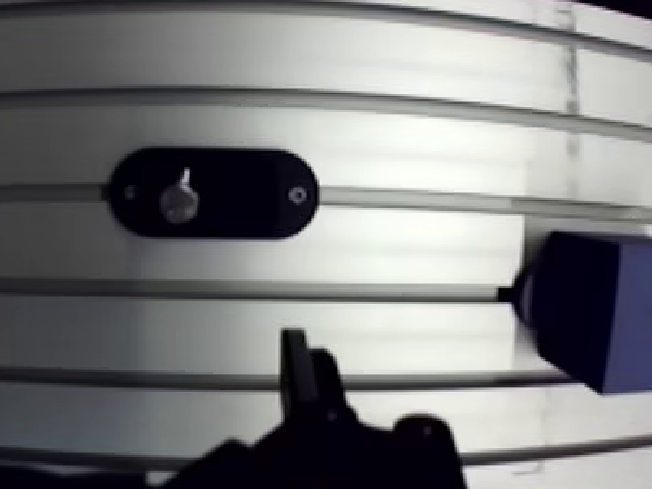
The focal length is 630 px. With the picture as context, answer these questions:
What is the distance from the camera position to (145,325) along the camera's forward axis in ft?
1.029

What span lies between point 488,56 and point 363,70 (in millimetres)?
73

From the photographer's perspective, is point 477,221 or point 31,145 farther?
point 477,221

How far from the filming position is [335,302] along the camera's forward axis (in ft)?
1.078

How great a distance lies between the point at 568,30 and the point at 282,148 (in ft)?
0.607

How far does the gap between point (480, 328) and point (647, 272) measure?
103mm

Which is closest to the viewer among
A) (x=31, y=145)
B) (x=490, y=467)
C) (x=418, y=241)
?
(x=31, y=145)

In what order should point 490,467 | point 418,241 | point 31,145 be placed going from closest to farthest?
point 31,145 → point 418,241 → point 490,467

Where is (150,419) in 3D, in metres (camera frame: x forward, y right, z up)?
(0.319, -0.094, -0.095)

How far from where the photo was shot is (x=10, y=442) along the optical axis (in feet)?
1.009

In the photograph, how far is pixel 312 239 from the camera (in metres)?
0.323

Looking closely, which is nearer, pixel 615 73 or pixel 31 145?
pixel 31 145

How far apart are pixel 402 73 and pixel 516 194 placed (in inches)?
3.58

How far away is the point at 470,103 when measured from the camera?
32.9 centimetres

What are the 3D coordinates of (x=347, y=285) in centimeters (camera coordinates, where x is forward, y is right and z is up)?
(33.3, 1.1, -2.2)

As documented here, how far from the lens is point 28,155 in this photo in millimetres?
295

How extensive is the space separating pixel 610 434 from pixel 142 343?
299mm

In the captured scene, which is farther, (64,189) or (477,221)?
(477,221)

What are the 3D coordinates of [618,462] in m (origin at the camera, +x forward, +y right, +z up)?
(0.371, 0.203, -0.142)

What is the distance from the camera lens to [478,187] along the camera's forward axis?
33.3 cm

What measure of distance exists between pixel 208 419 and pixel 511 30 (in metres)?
0.277

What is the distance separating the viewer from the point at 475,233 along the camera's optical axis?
336 mm

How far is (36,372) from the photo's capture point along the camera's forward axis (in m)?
0.312
